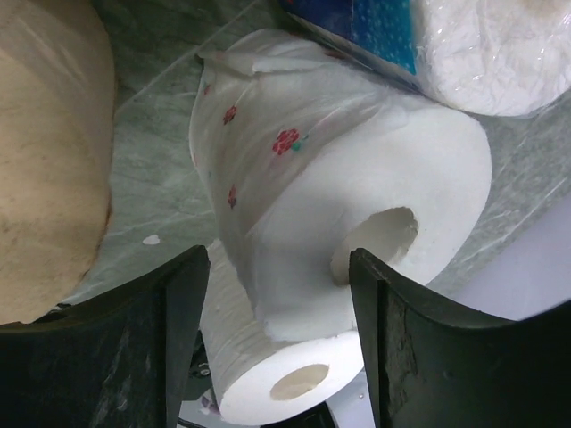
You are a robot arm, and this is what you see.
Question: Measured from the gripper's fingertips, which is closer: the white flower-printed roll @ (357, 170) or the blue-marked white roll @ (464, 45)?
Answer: The white flower-printed roll.

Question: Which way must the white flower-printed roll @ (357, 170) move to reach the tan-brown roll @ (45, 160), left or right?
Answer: Left.

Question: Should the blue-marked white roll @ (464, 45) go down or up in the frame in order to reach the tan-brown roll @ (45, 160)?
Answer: Down.

